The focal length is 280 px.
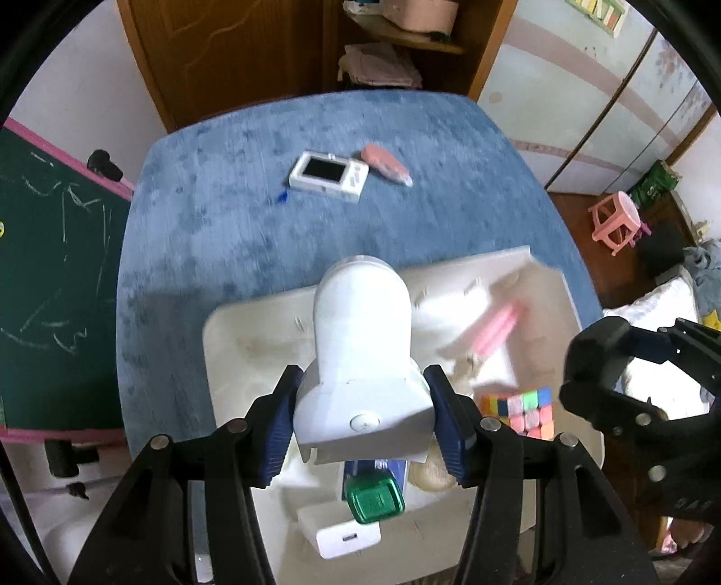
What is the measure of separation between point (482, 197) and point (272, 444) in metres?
0.380

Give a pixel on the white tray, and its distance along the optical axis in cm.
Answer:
(547, 274), 22.7 cm

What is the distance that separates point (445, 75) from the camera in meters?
0.672

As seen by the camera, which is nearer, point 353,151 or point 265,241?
point 265,241

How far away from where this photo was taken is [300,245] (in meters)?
0.294

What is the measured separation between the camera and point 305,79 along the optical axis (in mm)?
992

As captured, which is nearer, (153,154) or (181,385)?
(181,385)

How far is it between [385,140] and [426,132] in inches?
3.02

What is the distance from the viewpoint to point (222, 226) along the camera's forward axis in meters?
0.296

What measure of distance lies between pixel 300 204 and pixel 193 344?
202mm

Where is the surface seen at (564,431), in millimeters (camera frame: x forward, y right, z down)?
(213, 217, 139)

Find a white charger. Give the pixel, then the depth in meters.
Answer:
(347,537), 0.154 meters

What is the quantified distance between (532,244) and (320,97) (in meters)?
0.424

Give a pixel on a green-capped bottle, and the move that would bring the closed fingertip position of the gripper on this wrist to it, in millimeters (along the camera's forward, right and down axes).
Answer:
[373, 497], offset (26, 9, 101)

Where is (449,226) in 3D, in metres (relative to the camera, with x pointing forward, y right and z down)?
(0.318, 0.106, -0.091)

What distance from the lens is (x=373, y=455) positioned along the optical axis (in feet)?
0.298

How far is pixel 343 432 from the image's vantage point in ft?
0.278

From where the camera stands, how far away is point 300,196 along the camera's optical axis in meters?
0.316

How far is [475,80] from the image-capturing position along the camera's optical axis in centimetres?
57.2

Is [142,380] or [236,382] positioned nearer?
[236,382]
